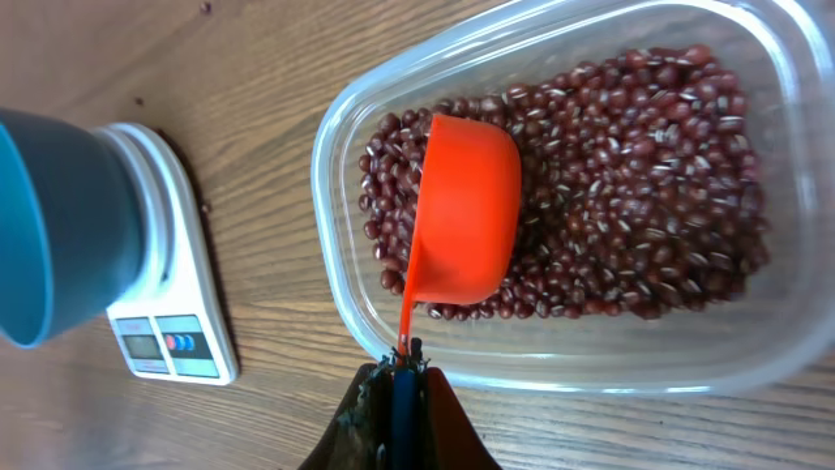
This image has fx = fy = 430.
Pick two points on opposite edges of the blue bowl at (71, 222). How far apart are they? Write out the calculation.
Actual span ~ 13.4 cm
Edges: (71, 125), (71, 327)
Span in the image = 327 - 125 = 202 px
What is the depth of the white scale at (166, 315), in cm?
34.9
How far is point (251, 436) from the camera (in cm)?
34.5
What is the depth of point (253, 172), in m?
0.29
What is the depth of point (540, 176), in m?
0.16
